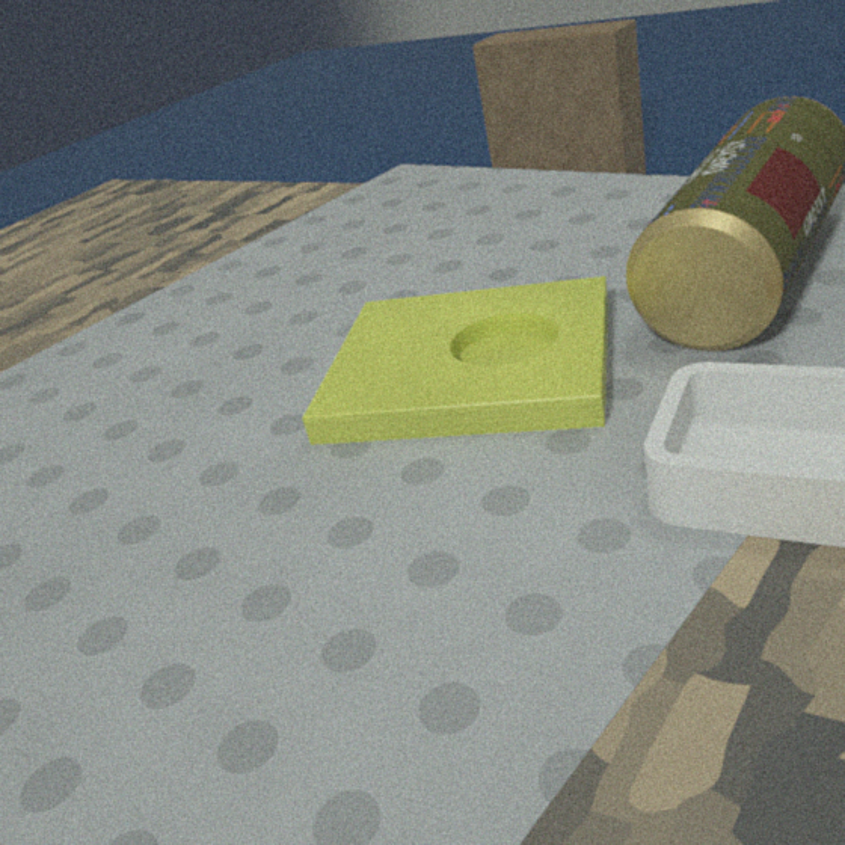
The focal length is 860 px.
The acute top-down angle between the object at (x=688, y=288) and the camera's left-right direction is 59°.
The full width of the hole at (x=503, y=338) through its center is 4 cm.
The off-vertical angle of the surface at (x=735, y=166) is 87°.
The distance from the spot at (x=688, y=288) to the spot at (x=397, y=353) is 11 cm.
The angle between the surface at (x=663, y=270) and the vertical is 0°.
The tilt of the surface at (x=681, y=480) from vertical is 0°.
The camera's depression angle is 31°.
